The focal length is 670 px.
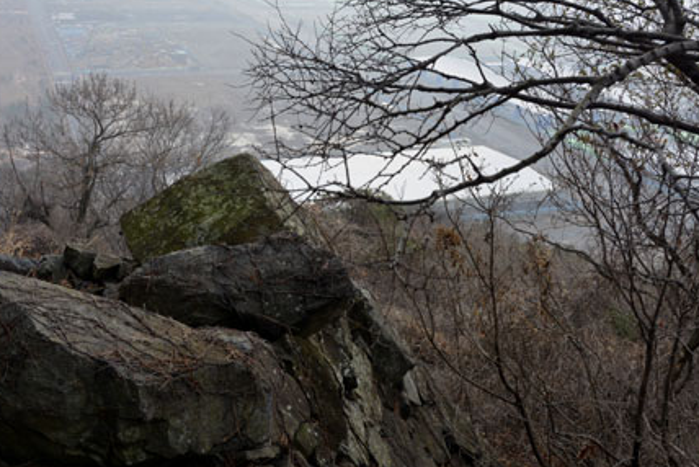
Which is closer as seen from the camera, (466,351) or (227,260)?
(227,260)

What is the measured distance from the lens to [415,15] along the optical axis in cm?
707

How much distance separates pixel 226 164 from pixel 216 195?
1.02ft

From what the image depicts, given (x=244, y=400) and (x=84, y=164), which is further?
(x=84, y=164)

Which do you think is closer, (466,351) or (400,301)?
(466,351)

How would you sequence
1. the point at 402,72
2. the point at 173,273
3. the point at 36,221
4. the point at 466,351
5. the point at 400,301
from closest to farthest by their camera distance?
the point at 173,273
the point at 402,72
the point at 466,351
the point at 400,301
the point at 36,221

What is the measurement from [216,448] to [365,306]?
226 cm

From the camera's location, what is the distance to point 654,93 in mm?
8312

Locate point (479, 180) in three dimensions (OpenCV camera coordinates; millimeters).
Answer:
(826, -342, 4385)

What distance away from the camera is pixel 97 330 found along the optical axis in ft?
9.12

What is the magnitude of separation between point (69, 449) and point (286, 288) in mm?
1671

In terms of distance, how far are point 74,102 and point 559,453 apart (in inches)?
809

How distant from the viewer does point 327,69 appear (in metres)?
6.47

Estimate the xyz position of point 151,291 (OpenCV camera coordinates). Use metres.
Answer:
(-1.16, 0.34, 3.84)

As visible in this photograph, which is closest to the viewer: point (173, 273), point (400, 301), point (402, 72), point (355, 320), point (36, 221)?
point (173, 273)

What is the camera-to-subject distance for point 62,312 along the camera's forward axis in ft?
9.12

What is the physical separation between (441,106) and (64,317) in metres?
3.84

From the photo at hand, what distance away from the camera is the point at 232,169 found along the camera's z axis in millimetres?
5117

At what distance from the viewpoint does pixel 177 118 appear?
24746mm

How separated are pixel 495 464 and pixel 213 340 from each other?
339 centimetres

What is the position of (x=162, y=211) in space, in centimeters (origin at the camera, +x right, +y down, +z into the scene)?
(-145, -17, 512)

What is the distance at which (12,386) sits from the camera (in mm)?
2526

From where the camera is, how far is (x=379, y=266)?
4483mm
